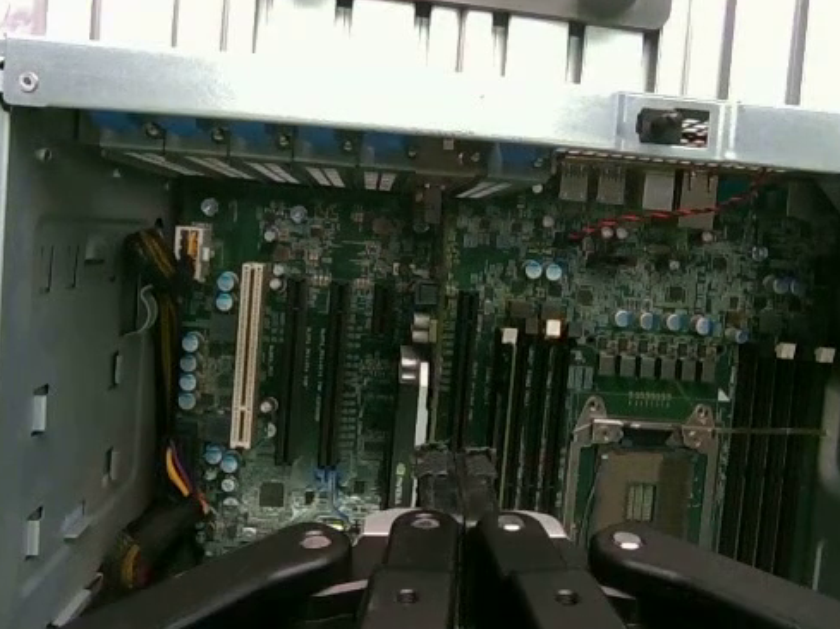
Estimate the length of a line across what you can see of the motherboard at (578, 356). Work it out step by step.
Physical size ≈ 30.7 cm
Opposite edges: (180, 362), (824, 353)
Apparent size = √((824 - 180)² + (362 - 353)²) = 644 px
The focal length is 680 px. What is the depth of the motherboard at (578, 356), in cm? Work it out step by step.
Distance = focal length × physical size / apparent size = 680 × 30.7 / 644 = 32.4 cm
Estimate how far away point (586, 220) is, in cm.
33.1
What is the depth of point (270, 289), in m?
0.320
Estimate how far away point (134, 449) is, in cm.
29.2
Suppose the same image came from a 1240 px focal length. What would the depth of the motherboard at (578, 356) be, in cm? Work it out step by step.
Distance = focal length × physical size / apparent size = 1240 × 30.7 / 644 = 59.1 cm
